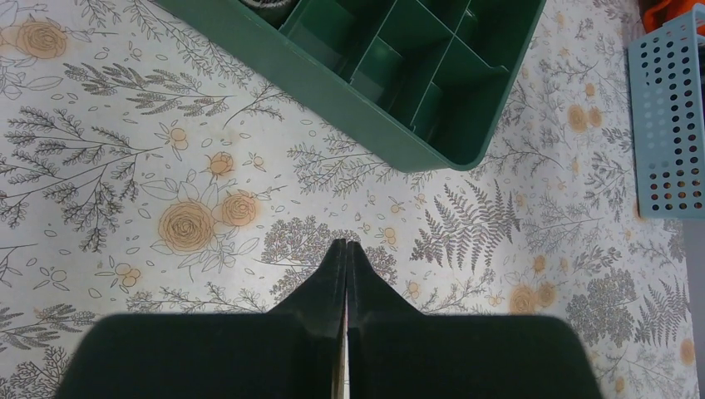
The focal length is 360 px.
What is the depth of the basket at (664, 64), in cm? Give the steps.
Real size ≈ 26.8 cm
Opposite edges: (666, 23), (666, 217)
Size in pixels = 217 - 23 = 194 px
Depth = focal length × real size / size in pixels = 360 × 26.8 / 194 = 49.7 cm
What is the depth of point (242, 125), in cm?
29.6
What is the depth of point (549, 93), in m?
0.461
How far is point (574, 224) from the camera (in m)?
0.461
